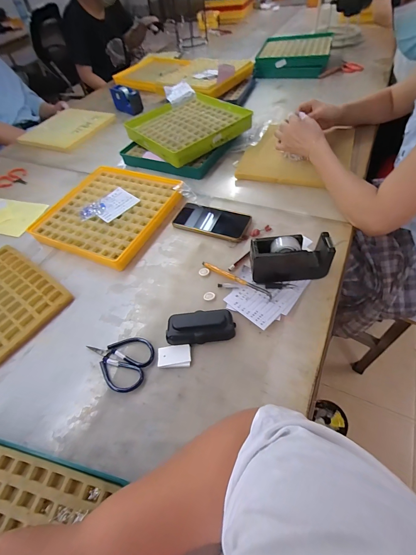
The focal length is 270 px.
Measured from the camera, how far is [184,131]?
761mm

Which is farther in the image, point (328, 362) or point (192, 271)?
point (328, 362)

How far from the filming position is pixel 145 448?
1.175 ft

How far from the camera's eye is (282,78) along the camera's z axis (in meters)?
1.03

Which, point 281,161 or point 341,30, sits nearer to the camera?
point 281,161

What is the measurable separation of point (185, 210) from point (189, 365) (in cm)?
35.4

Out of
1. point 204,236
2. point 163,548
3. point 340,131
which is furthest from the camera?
point 340,131

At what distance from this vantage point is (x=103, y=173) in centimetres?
73.0

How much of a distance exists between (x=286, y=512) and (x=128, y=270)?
1.545 feet

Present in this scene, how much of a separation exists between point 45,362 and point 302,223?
544 millimetres

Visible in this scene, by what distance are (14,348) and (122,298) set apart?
0.638 ft

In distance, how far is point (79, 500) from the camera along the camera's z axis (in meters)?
0.32

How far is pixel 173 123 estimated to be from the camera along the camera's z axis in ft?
2.62

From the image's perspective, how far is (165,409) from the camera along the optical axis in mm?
380

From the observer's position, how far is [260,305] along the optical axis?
18.08 inches

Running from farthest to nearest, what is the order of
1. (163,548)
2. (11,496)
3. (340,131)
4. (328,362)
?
(328,362)
(340,131)
(11,496)
(163,548)

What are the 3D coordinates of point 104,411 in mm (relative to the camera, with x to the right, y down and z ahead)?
(-150, 194, 393)

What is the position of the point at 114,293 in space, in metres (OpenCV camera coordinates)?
(-0.176, 0.029, 0.513)

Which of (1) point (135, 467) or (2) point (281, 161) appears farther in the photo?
(2) point (281, 161)

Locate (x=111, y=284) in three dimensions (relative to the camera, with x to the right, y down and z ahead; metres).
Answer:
(-0.188, 0.013, 0.528)

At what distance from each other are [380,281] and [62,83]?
2707mm

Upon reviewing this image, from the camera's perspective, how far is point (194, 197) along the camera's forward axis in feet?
2.06

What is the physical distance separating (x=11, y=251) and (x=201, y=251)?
1.414ft
